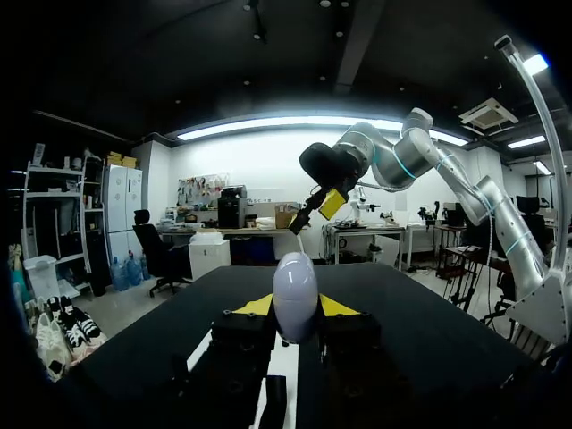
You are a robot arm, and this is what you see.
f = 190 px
Along the camera's viewing axis, the surface at (244, 180) is 3.14 m out.
The 3D distance between the surface at (352, 120) and the surface at (180, 195) comes to 3.45 m.
The surface at (445, 264) and the surface at (204, 108) are 4.65 m apart.
Of the surface at (180, 195) and the surface at (204, 108), the shallower in depth is the surface at (204, 108).
The direct distance between the surface at (264, 75) and the surface at (244, 180) works out to 1.89 m.
The surface at (352, 120) appears at a camera distance of 2.61 m.
Comparing the surface at (203, 204) with the surface at (264, 75), the object at greater depth is the surface at (203, 204).
The z-distance from the camera to the surface at (445, 264) is 2.03 m.
